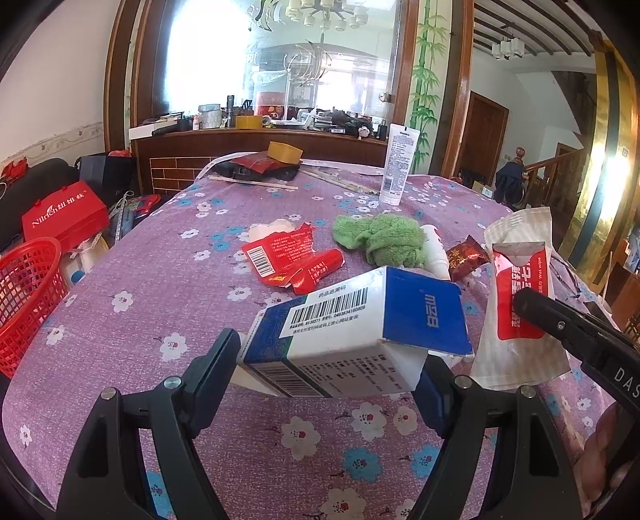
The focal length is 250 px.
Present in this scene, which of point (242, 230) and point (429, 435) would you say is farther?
point (242, 230)

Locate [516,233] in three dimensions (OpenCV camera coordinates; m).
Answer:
(0.132, -0.022, 0.123)

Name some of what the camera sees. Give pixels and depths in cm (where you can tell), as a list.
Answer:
- torn red wrapper (280, 252): 24.7 cm
- red gift box (64, 214)
- purple flowered tablecloth (160, 296): 18.9 cm
- green cloth (380, 238): 24.2 cm
- red mesh basket (28, 296)
- yellow tape roll (284, 152): 47.8 cm

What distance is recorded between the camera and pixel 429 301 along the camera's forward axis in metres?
0.078

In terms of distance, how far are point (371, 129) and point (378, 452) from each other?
996 millimetres

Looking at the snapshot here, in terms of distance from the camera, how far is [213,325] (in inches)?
6.92

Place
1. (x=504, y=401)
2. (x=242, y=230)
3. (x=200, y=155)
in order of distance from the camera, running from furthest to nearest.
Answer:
1. (x=200, y=155)
2. (x=242, y=230)
3. (x=504, y=401)

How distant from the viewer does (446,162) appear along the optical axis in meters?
0.851

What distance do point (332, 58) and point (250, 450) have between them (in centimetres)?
120.8

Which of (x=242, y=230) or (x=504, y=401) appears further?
(x=242, y=230)

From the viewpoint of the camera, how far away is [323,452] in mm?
108

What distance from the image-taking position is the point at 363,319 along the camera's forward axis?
77 millimetres

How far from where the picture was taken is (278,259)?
0.793ft

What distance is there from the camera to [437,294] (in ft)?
0.266

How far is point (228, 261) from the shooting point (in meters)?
0.246

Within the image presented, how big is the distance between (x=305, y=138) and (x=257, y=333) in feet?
2.805

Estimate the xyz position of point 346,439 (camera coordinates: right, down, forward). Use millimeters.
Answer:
(17, 100, 116)

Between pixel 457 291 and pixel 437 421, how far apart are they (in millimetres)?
49
